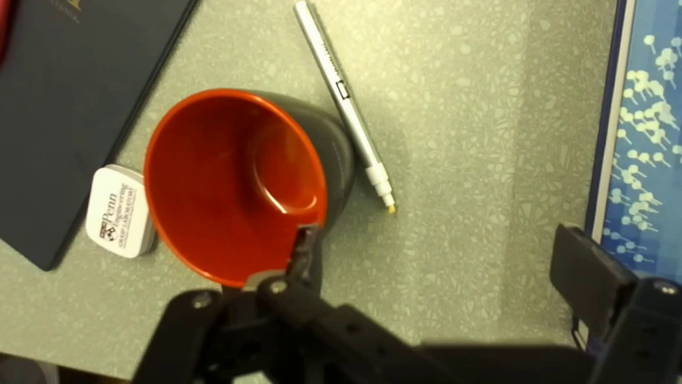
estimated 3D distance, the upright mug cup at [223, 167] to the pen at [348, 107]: 7.9 cm
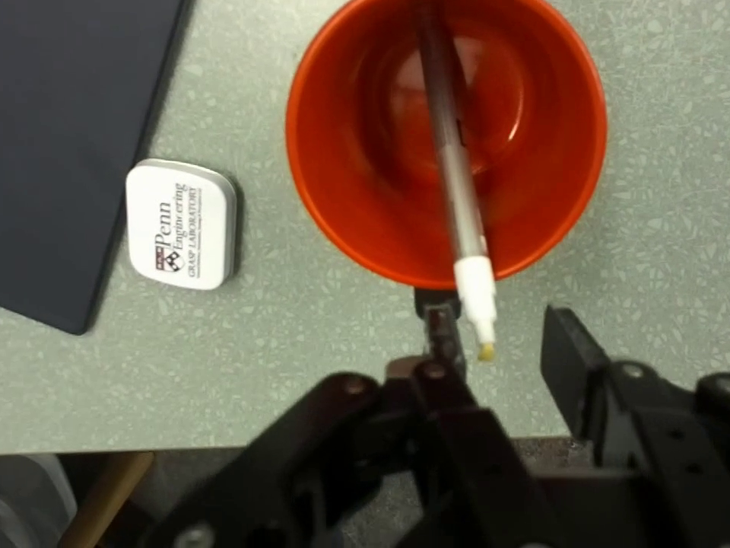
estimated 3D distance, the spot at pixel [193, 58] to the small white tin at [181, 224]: 7.3 cm
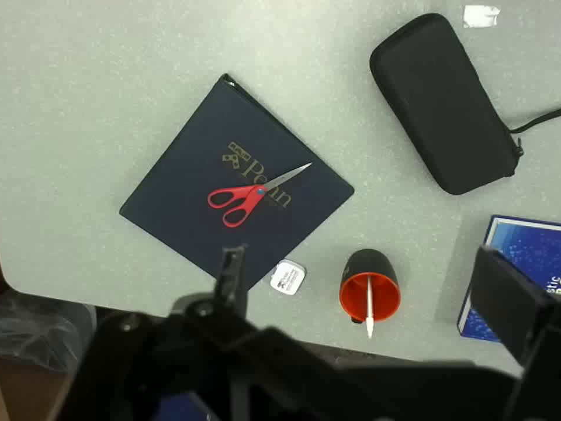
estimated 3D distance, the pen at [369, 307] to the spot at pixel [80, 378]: 60.3 cm
